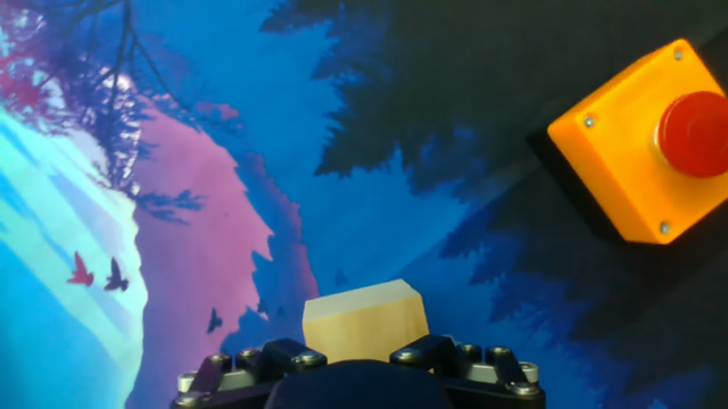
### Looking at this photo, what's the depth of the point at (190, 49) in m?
About 0.295 meters.

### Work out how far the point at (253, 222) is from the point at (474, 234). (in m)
Looks like 0.131 meters.

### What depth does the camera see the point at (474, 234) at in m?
I'd say 0.307 meters.

